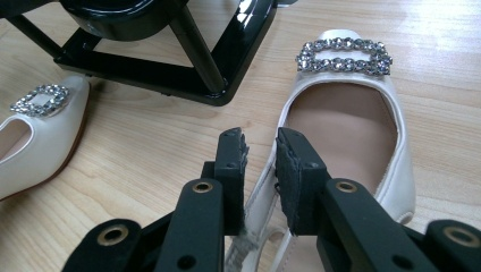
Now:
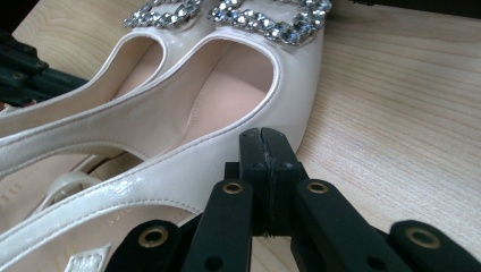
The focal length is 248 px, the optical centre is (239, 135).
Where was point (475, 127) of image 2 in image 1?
[202, 164]
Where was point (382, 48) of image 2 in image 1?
[171, 122]
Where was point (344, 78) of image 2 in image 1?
[151, 142]
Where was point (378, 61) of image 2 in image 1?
[168, 131]
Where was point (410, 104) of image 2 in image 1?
[178, 155]
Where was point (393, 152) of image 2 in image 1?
[167, 183]
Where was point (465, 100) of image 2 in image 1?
[200, 150]
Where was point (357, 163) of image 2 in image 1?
[151, 193]
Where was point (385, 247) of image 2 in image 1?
on the gripper
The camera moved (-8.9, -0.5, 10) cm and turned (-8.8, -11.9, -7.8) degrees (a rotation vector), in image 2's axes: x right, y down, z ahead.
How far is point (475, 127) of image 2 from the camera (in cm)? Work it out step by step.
Same point in image 1: (202, 164)
Lens distortion: small
Without the rotation = (202, 164) rotated by (8.8, 11.9, 7.8) degrees = (253, 124)
Parallax in x = 253 - 475 = -222 px
Pixels from centre = 253 - 239 = 14 px
Depth = (focal length * move right - pixels from centre * move ahead) / parallax = (248 * (-8.9) - 14 * 10) / (-222) = (-2207.2 - 140) / (-222) = -2347.2 / (-222) = 10.6 cm
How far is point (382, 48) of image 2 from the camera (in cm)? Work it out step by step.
Same point in image 1: (171, 122)
Lens distortion: small
Without the rotation = (171, 122) rotated by (8.8, 11.9, 7.8) degrees = (228, 79)
Parallax in x = 228 - 382 = -154 px
Pixels from centre = 228 - 239 = -11 px
Depth = (focal length * move right - pixels from centre * move ahead) / parallax = (248 * (-8.9) - (-11) * 10) / (-154) = (-2207.2 - (-110)) / (-154) = -2097.2 / (-154) = 13.6 cm
